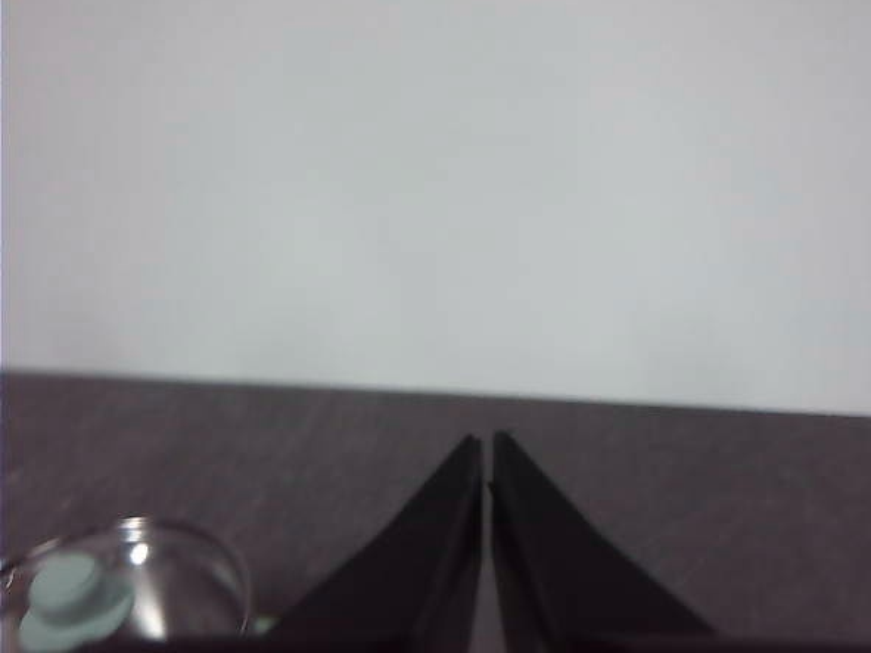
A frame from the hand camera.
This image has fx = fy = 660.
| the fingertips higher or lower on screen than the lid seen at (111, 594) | higher |
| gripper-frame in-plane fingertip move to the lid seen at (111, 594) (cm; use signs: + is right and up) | [-18.1, -17.9] |
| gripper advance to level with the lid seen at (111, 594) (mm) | 145 |
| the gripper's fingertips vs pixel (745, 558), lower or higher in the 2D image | higher |
